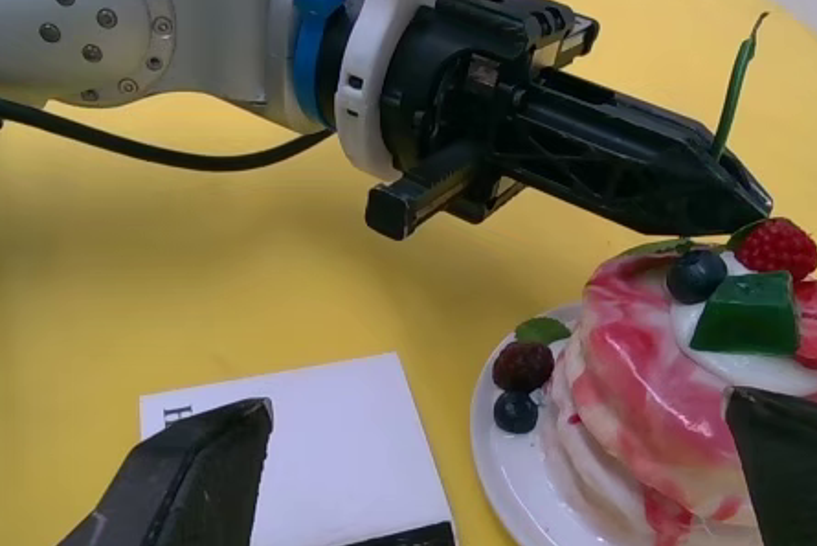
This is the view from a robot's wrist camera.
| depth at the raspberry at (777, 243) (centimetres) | 17.4 |
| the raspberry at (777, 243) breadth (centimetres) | 1.8 |
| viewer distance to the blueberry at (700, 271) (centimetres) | 17.3 |
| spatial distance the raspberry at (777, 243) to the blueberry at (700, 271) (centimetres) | 2.1 |
